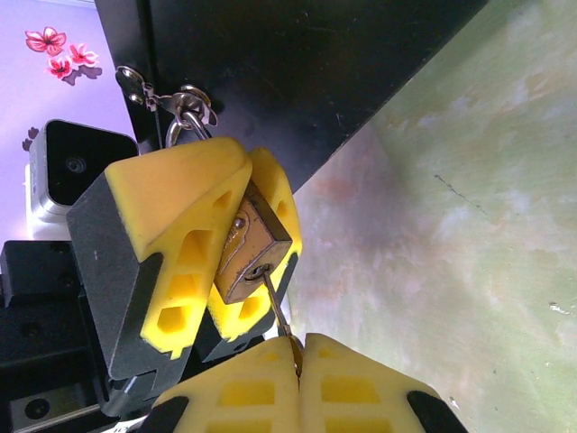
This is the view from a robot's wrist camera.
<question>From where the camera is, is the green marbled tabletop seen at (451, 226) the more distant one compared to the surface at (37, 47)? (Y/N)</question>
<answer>N</answer>
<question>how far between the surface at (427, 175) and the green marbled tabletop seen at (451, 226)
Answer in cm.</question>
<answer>about 3.1 cm</answer>
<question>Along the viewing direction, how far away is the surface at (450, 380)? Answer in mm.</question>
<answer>about 167 mm</answer>
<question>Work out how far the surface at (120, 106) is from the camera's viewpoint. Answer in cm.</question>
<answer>about 71.3 cm</answer>
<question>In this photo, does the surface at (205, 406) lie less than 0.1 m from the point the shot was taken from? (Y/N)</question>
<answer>Y</answer>
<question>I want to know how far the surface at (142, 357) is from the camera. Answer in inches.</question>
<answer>about 3.8 in</answer>
